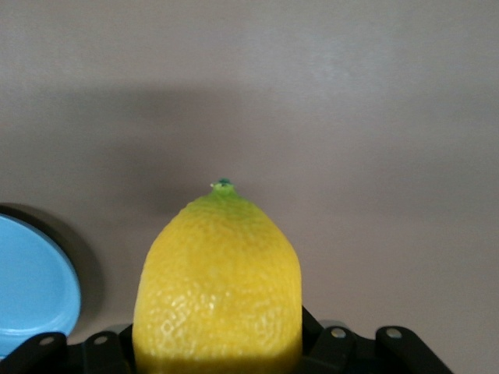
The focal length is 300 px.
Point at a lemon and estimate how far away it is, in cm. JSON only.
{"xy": [219, 301], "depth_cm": 8.6}
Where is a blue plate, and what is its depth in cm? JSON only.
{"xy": [40, 295], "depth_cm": 35.1}
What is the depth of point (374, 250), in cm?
35.5
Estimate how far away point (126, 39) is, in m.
0.278
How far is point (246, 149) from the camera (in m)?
0.313
